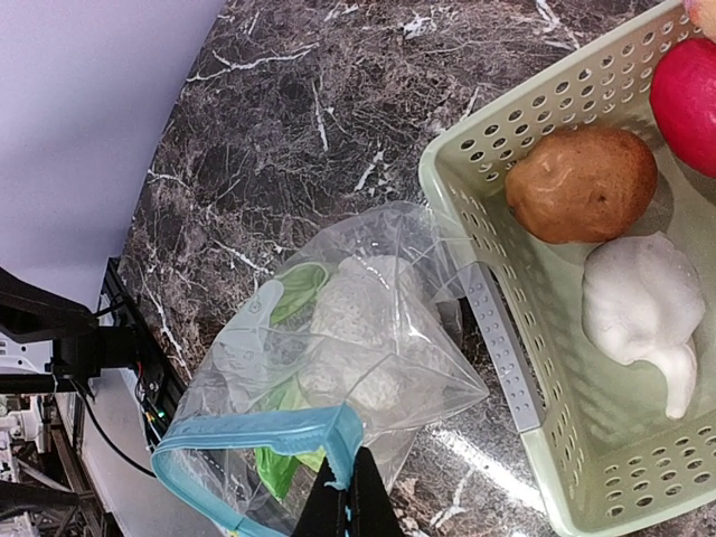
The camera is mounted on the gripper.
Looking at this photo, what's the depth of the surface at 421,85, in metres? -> Roughly 0.283 m.
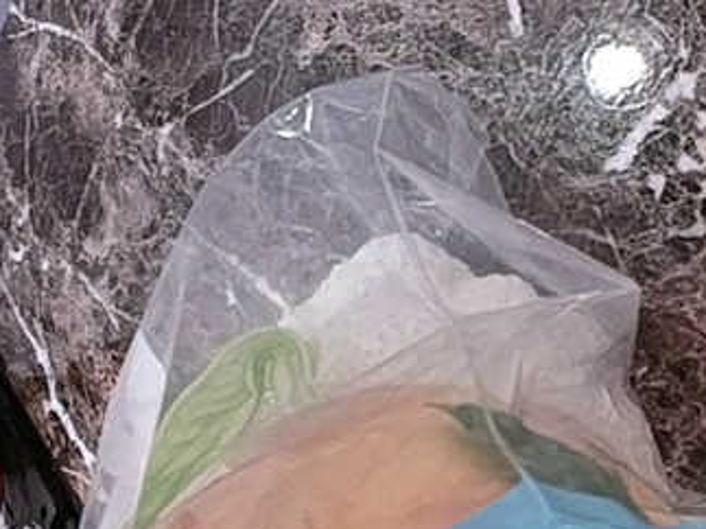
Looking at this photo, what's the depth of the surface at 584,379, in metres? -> Roughly 0.205 m.
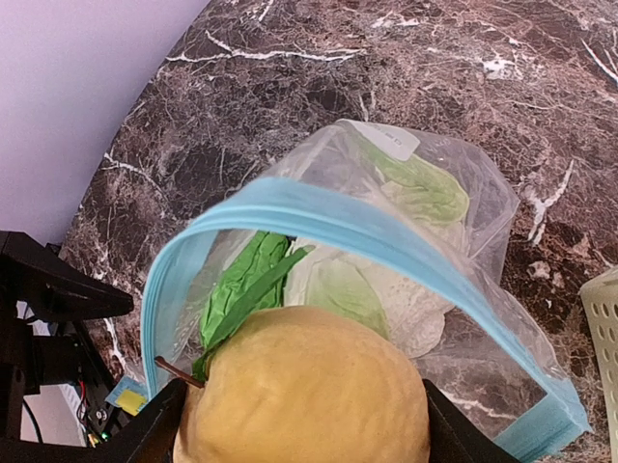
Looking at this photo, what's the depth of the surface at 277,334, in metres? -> Roughly 0.074 m.
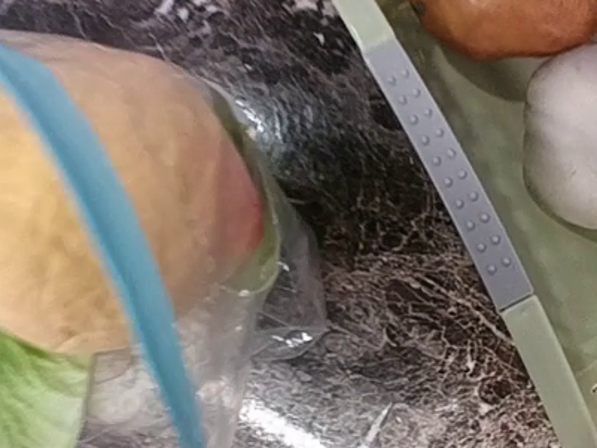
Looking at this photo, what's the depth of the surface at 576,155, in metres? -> Roughly 0.170 m.
